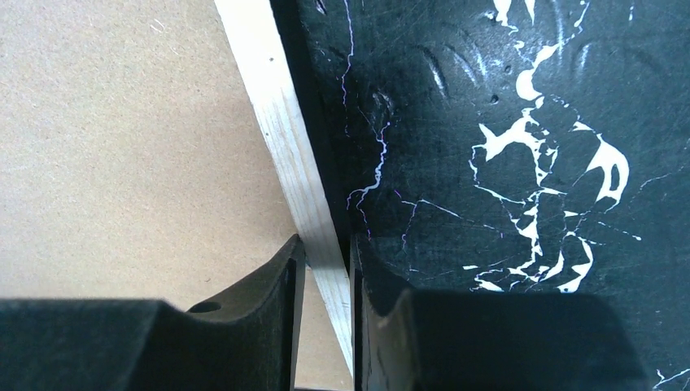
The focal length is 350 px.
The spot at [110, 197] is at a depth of 6.0in.
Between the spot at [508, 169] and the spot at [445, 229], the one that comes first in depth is the spot at [508, 169].
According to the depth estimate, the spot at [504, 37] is 4.0in from the camera.
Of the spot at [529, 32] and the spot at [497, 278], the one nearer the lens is the spot at [529, 32].
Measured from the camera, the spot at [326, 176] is 5.0in away.
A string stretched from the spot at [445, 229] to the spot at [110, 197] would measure 5.8in.
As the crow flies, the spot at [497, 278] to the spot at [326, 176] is 3.7in.
